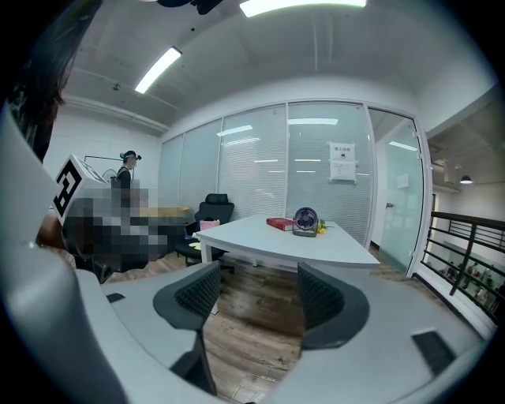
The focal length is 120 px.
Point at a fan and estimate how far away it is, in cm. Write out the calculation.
Location: (305, 216)
Endpoints: (294, 222), (317, 222)
Apparent size = 317 - 294 = 23 px
Physical size ≈ 15.5 cm
Distance from the camera = focal length × physical size / apparent size = 120 × 15.5 / 23 = 80.9 cm
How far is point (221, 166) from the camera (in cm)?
189.2
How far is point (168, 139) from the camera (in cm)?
255.4
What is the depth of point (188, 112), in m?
2.24
